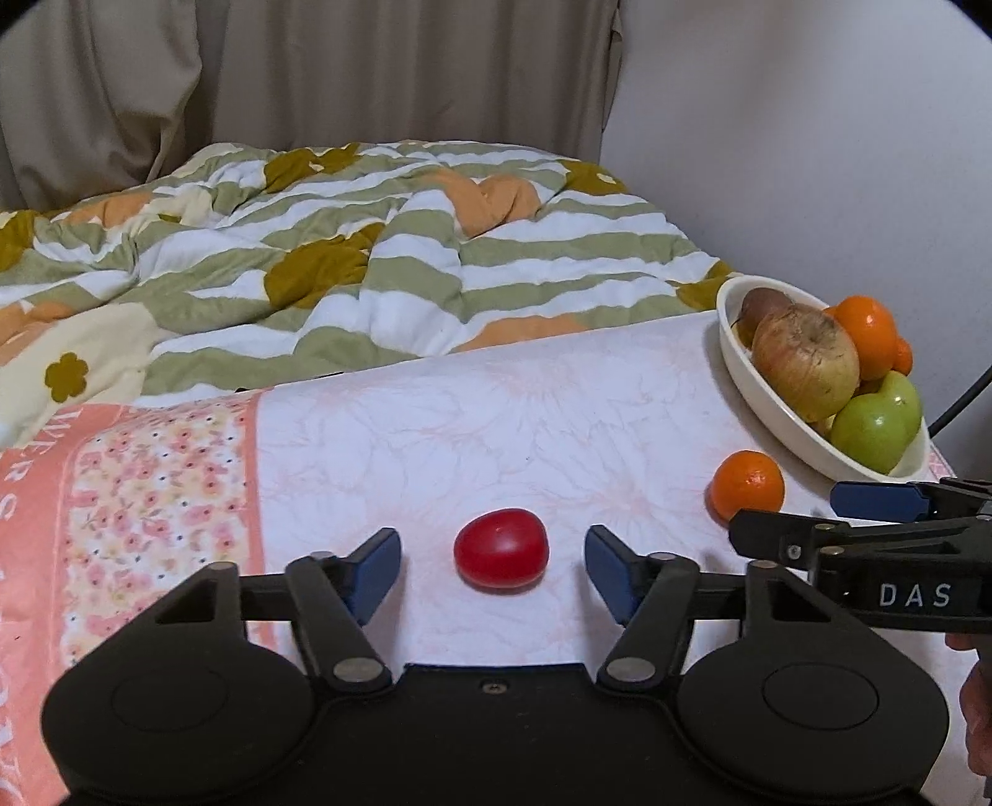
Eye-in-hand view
**Question:** A sideways reach starts at the apple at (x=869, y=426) and ends at the red cherry tomato at (x=501, y=549). Which image direction is that, left or right?
**Answer:** Left.

**Question:** If paper is unrolled rightward across the image from beyond both, which of the red cherry tomato at (x=501, y=549) or the apple vanishes under it first?
**Answer:** The red cherry tomato.

